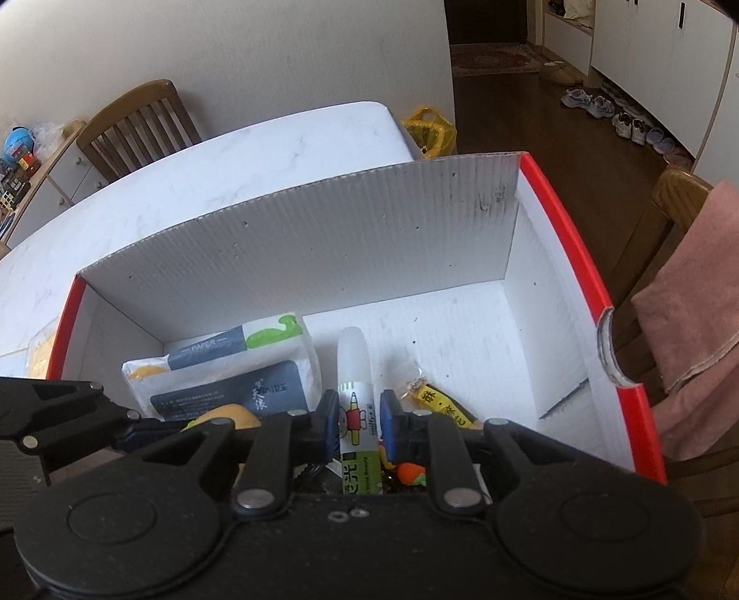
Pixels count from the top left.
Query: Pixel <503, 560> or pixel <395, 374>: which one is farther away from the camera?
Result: pixel <395, 374>
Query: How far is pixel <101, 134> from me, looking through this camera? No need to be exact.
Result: 837 mm
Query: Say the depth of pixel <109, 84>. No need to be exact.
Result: 755 mm
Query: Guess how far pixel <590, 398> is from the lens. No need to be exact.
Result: 111 mm
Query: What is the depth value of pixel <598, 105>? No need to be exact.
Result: 1431 mm
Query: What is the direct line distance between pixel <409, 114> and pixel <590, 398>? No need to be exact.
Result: 1220 mm
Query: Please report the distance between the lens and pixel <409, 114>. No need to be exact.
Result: 1113 mm
